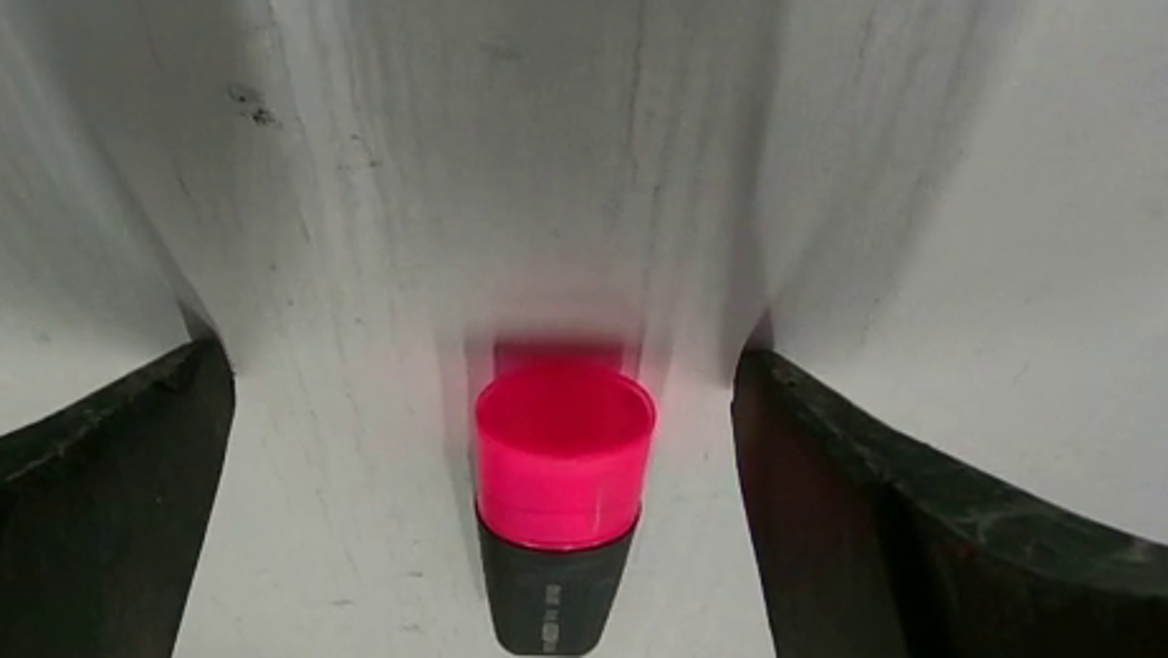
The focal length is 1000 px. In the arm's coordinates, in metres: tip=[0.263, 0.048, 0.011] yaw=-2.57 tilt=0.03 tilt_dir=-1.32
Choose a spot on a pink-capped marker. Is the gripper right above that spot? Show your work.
Pink-capped marker: pixel (565, 426)
Going straight down, the gripper lands at: (474, 359)
Gap right in the image ≈ 0.012 m
Gap up in the image ≈ 0.000 m
Image right, in the arm's axes = (cos(yaw), sin(yaw)) = (cos(-2.57), sin(-2.57)) = (-0.841, -0.541)
Image up, in the arm's axes = (-sin(yaw), cos(yaw)) = (0.541, -0.841)
Move = gap right · image right + gap up · image up = 0.012 · (-0.841, -0.541) + 0.000 · (0.541, -0.841) = (-0.010, -0.006) m
Target = tip + move = (0.263, 0.048) + (-0.010, -0.006) = (0.253, 0.042) m
Distance to move = √((-0.010)² + (-0.006)²) = 0.012 m
Lined up (within 0.02 m)? 0.012 < 0.02, so yes
